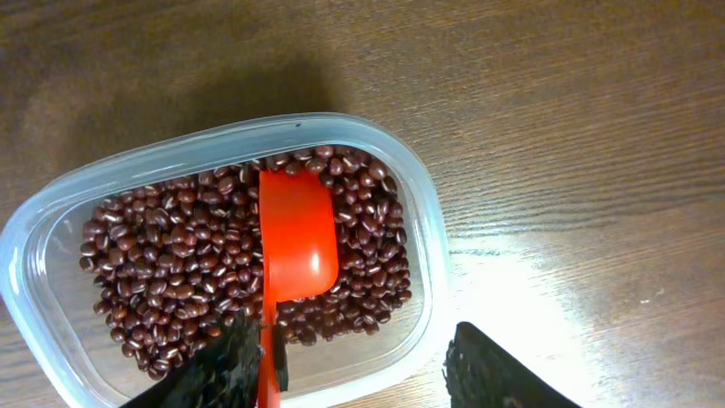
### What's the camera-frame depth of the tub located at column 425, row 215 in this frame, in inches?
Around 5 inches.

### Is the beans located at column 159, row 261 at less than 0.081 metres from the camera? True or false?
False.

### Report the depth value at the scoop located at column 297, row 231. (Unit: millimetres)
That's 144 millimetres.

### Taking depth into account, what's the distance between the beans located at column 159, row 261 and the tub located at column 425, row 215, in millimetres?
About 112 millimetres.

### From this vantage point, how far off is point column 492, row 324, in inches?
9 inches from the camera.

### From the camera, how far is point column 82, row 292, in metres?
Around 0.15 metres.

